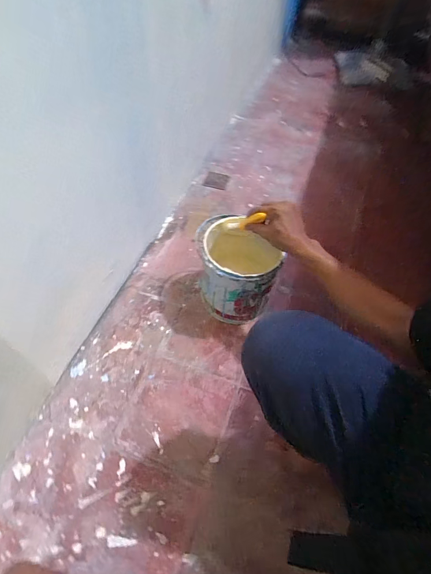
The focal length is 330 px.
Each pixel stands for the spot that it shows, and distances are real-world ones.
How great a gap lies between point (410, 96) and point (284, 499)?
1452 millimetres

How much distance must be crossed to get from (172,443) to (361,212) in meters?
0.83

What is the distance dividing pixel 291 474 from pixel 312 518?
0.07 metres

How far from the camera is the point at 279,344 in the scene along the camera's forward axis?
40.5cm

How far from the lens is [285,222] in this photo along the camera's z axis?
1.936 feet

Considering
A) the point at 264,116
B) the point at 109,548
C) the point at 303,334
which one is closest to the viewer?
the point at 303,334

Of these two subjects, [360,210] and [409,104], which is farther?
[409,104]

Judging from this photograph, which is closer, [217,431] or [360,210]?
[217,431]

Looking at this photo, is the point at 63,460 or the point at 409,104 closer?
the point at 63,460

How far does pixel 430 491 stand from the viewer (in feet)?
1.23

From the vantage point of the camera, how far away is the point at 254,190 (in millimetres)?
1089

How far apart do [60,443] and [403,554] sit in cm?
56.5

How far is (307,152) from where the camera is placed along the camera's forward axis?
48.21 inches

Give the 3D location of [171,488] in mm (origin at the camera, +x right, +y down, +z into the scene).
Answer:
(-79, 361, 590)

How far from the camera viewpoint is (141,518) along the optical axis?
0.56m

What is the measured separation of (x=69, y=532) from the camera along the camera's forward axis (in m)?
0.55

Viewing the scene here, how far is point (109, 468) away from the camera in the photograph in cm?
60.6

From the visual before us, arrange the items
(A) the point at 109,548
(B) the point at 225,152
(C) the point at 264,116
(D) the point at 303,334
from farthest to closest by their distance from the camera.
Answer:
(C) the point at 264,116 → (B) the point at 225,152 → (A) the point at 109,548 → (D) the point at 303,334

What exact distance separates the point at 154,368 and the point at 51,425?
22.1 centimetres

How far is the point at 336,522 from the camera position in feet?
1.83

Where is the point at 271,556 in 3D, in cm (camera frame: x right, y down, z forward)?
(9.1, 43.7, 53.7)

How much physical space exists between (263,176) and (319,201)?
215 mm

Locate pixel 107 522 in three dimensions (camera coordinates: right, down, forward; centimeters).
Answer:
(-18.3, 40.1, 56.1)
